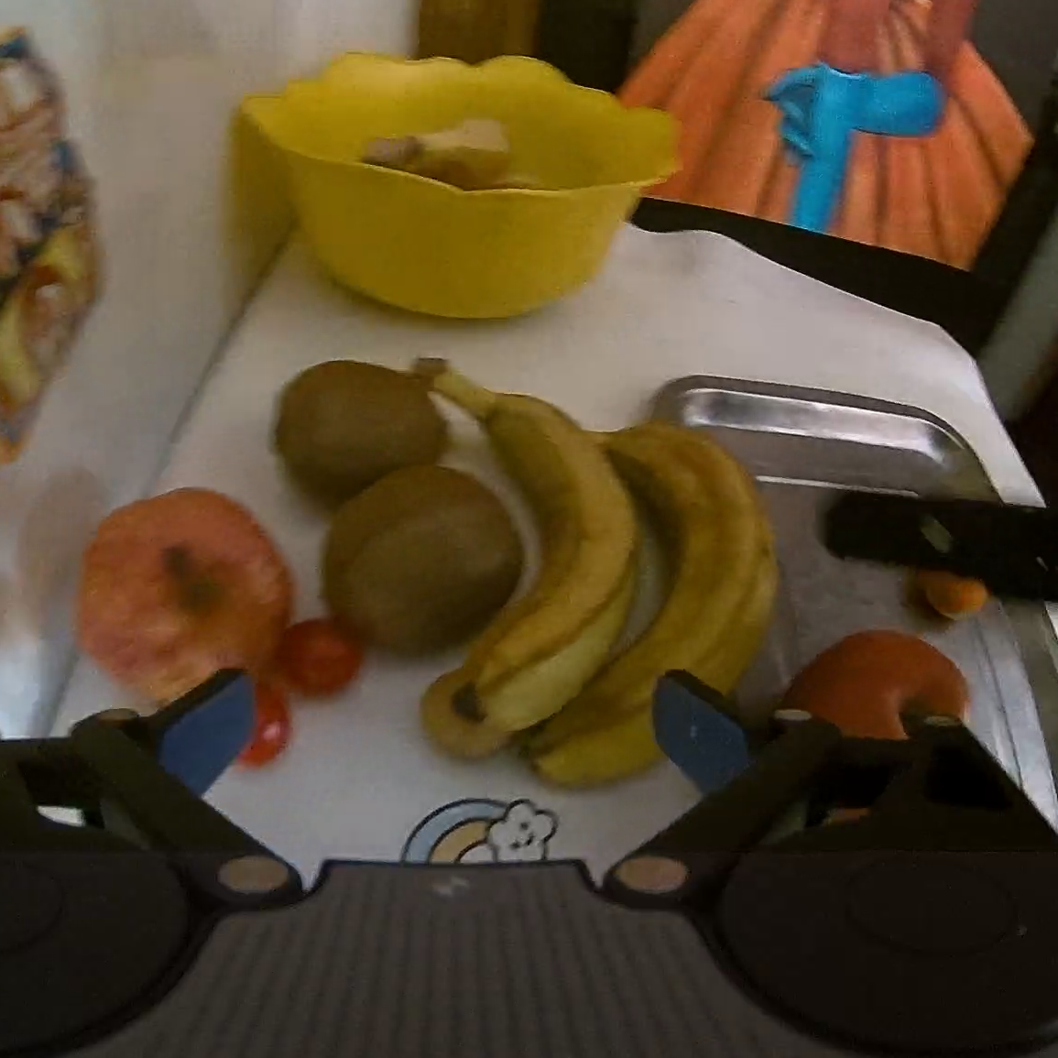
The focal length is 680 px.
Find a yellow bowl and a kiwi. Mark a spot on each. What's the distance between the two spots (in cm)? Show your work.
Yellow bowl: at (415, 243), depth ≈ 27.8 cm
Kiwi: at (426, 557), depth ≈ 20.1 cm
Gap in the image plane ≈ 13.1 cm
Depth gap = 27.8 - 20.1 = 7.7 cm
Straight-line distance = √(gap in the image plane² + depth gap²) = √(13.1² + 7.7²) = 15.2 cm
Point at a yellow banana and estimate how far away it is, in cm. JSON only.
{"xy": [532, 660], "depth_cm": 17.1}
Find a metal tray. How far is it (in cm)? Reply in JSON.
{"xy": [807, 445], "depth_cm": 31.1}
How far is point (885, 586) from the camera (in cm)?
26.0
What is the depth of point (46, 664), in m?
0.184
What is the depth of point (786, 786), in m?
0.073
